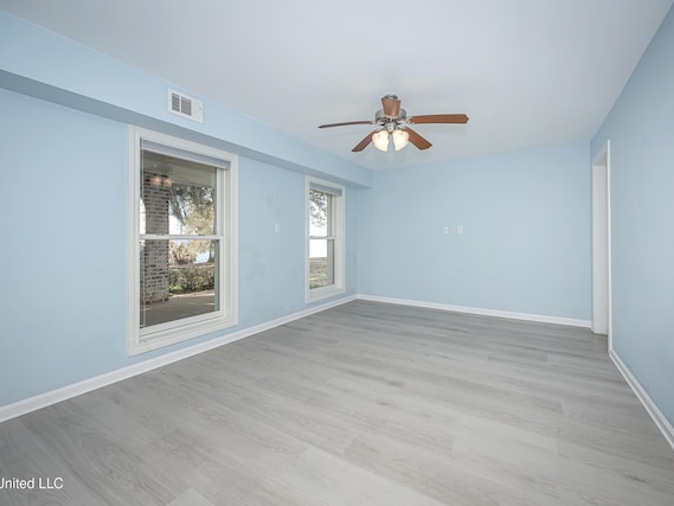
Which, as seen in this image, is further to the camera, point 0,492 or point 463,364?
point 463,364

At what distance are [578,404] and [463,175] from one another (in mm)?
3643

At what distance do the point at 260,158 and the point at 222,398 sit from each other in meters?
2.72

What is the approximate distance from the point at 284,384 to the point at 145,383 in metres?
1.18

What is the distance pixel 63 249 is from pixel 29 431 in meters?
1.22

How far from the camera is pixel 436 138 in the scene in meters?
3.87

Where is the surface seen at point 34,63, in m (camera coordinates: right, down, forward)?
(-1.92, -1.21, 1.92)

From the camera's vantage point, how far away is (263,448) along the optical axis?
1721mm

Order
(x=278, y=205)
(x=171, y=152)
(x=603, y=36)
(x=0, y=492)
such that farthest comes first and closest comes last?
(x=278, y=205), (x=171, y=152), (x=603, y=36), (x=0, y=492)

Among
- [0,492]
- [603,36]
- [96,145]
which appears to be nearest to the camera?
[0,492]

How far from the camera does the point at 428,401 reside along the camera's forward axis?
2.21 meters

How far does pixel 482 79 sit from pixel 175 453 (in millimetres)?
3459

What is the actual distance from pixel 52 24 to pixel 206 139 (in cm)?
124

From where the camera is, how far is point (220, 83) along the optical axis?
263cm

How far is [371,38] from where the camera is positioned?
6.60ft

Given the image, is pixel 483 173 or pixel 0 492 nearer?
pixel 0 492

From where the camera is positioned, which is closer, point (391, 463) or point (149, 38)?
point (391, 463)

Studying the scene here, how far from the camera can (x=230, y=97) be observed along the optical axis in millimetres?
2884

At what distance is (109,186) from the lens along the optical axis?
2500 mm

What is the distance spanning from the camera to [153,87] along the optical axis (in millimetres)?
2491

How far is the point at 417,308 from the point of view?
5.23m

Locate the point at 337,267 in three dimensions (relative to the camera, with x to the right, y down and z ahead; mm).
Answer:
(3, 275, 5782)

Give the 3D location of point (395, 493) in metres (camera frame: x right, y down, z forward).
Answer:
(0.27, 1.13, 1.40)
